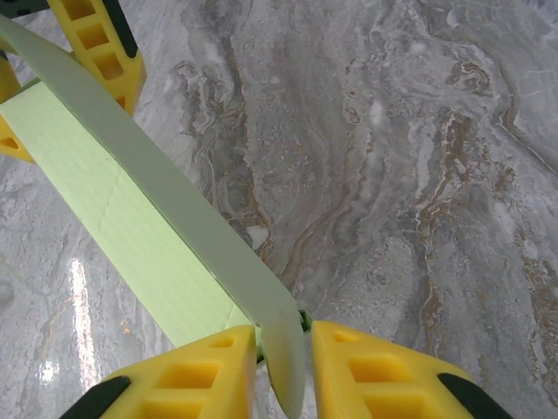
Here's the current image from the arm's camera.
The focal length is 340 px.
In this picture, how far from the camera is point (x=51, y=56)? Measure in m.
0.144m, roughly.

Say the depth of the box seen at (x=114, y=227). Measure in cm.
About 11.7cm.

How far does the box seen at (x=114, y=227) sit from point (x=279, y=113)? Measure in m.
0.263m or so.

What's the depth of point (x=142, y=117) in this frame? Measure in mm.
349mm or so.

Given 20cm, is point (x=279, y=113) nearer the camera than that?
No

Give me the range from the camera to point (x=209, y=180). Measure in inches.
Looks like 12.6in.

